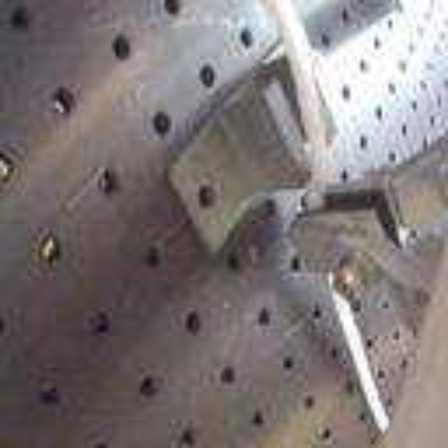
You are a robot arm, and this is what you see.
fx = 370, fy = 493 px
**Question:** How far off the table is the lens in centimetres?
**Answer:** 11.5 centimetres.

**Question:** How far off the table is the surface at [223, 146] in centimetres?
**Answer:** 0.0 centimetres.

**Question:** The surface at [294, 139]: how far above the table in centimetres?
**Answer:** 2.9 centimetres.

